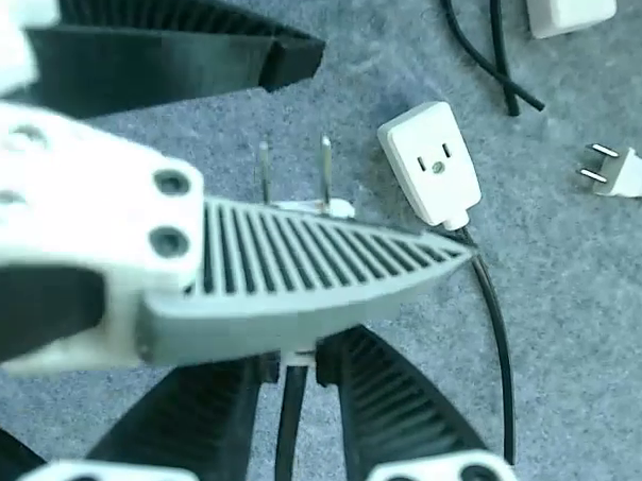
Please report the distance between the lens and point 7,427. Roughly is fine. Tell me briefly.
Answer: From the lens, point 7,427 is about 23 centimetres away.
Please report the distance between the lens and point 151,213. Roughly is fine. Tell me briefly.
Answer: From the lens, point 151,213 is about 6 centimetres away.
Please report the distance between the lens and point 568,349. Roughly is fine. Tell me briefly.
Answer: From the lens, point 568,349 is about 24 centimetres away.
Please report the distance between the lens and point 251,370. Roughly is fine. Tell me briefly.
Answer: From the lens, point 251,370 is about 11 centimetres away.
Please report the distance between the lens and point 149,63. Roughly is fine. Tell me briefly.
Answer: From the lens, point 149,63 is about 9 centimetres away.
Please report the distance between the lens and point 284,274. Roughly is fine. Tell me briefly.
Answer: From the lens, point 284,274 is about 7 centimetres away.
